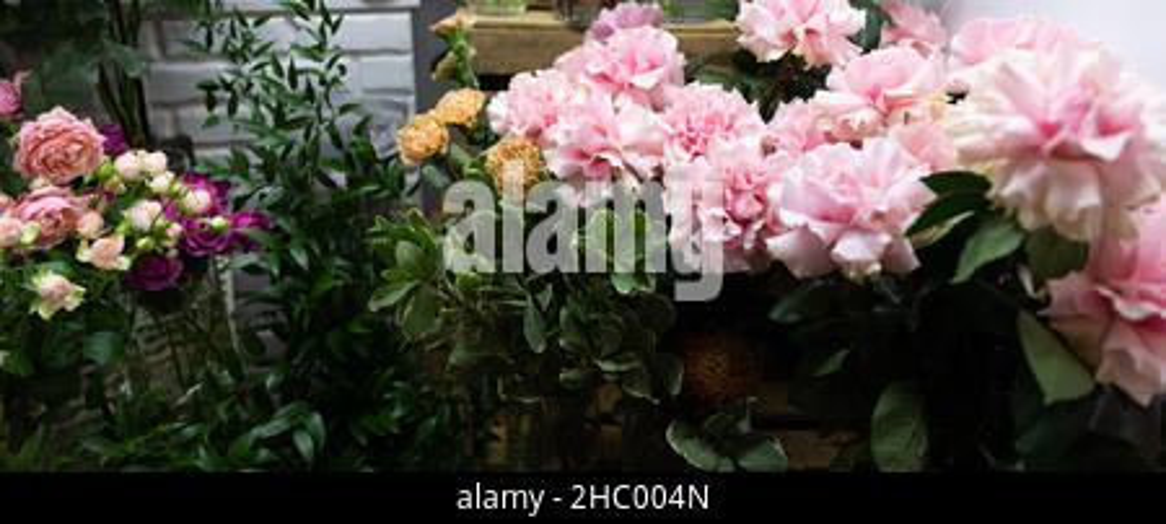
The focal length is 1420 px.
Q: The pink carnation @ x=848, y=211: how wide? Measure in centimeters. Number only.
A: 9
